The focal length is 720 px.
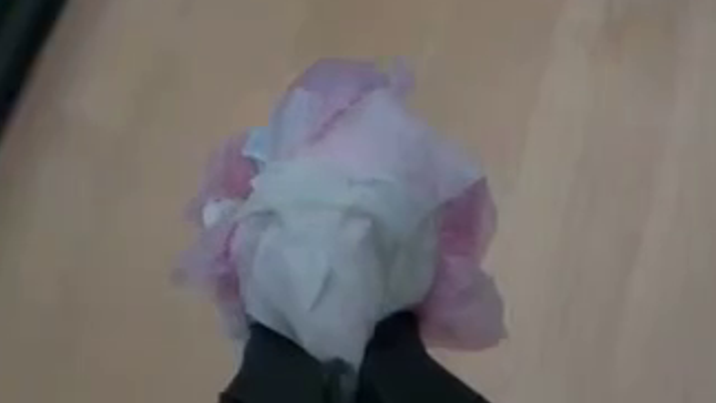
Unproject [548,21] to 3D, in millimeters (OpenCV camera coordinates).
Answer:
(66, -63, 262)

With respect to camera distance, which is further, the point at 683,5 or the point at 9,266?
the point at 683,5

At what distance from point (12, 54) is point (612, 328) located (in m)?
0.216

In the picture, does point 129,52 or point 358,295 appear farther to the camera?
point 129,52

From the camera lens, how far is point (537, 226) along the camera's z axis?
0.241m

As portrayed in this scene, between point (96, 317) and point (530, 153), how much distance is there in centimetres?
15.2

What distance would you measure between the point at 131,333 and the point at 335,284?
14.8 cm

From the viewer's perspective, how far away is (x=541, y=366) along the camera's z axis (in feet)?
0.752

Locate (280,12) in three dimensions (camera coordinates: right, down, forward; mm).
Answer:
(-28, -67, 253)

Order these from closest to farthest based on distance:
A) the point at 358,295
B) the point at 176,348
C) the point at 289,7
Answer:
the point at 358,295 → the point at 176,348 → the point at 289,7

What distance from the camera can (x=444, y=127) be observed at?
24.8cm

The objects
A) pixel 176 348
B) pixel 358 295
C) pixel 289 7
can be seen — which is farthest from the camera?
pixel 289 7

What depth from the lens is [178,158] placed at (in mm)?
235

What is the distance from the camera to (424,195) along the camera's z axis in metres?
0.106

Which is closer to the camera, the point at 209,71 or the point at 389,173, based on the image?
the point at 389,173

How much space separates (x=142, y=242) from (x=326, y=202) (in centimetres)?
14.5

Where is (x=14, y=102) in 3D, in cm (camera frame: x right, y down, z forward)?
(-11.8, -3.4, 23.4)

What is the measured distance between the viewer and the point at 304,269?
0.091 metres

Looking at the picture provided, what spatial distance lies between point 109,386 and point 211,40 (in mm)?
121

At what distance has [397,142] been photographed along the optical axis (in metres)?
0.107

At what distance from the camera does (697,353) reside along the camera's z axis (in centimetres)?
23.5

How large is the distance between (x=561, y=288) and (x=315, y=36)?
0.118 metres

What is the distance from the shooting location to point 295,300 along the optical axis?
9.0cm
